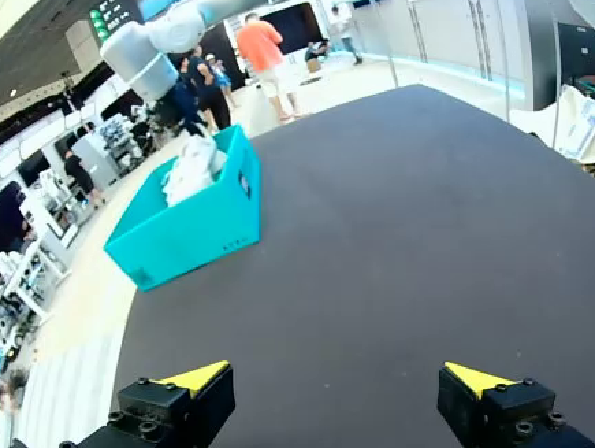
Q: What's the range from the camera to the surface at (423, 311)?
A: The surface at (423, 311) sits about 30.0 centimeters away.
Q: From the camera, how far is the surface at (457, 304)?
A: About 28.7 centimeters from the camera.
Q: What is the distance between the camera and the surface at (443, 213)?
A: Roughly 40.7 centimeters.
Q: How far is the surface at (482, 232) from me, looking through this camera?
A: The depth is 34.9 centimeters.
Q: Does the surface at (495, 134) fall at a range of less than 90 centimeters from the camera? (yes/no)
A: Yes.
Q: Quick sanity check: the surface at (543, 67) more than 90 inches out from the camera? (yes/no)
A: No.
